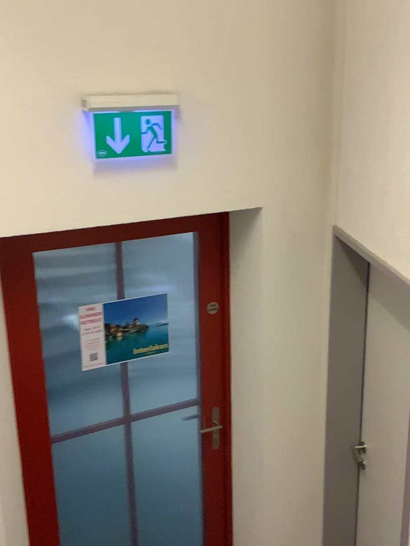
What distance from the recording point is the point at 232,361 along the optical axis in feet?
10.1

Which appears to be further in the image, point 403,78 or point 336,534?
point 336,534

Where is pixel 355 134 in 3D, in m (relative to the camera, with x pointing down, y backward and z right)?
(-0.51, -2.48, 0.56)

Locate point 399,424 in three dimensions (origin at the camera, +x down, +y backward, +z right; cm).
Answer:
(62, -272, 80)

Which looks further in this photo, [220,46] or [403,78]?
[220,46]

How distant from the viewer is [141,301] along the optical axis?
3.01m

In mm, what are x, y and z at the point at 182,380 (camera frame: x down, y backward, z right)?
(516, -3199, -109)

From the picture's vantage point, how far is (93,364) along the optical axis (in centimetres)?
291

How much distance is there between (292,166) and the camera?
2.77 m

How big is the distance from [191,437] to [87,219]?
1.38 meters

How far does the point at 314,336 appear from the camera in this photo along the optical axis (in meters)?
3.06

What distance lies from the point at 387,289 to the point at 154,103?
112 cm

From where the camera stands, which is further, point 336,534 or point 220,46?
point 336,534

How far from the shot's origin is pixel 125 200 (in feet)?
8.08

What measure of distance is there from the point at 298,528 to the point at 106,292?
1.51 metres

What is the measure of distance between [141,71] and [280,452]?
1800mm

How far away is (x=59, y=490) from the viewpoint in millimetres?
3011

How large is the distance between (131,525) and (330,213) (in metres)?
1.78

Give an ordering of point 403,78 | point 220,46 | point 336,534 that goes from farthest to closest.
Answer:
point 336,534 → point 220,46 → point 403,78

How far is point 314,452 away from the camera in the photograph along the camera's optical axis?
3239mm

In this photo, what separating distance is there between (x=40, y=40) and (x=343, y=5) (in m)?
1.16

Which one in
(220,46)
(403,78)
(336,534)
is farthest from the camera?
(336,534)

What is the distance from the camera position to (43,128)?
2.26 meters
